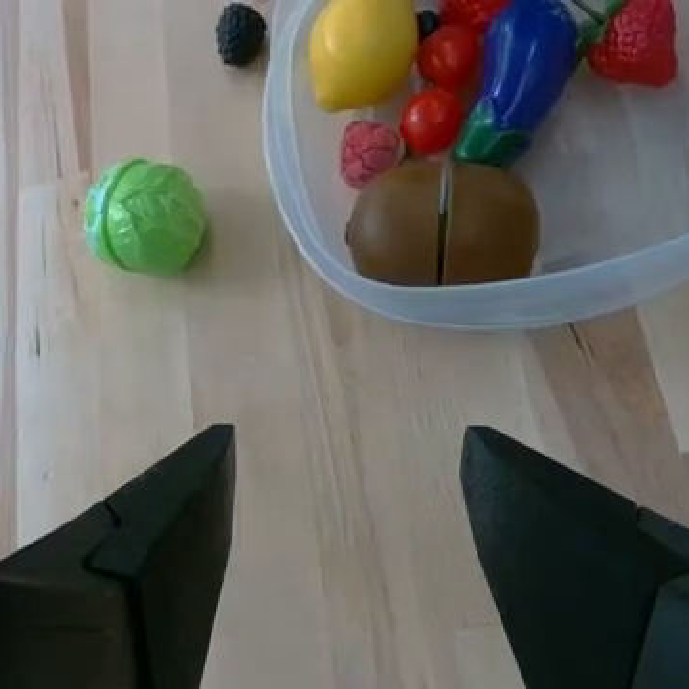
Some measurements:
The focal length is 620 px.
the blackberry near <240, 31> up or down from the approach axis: up
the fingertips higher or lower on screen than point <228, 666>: higher
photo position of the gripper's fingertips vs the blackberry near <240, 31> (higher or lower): lower
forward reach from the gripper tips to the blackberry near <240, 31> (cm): 23.3
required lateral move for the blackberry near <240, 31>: left
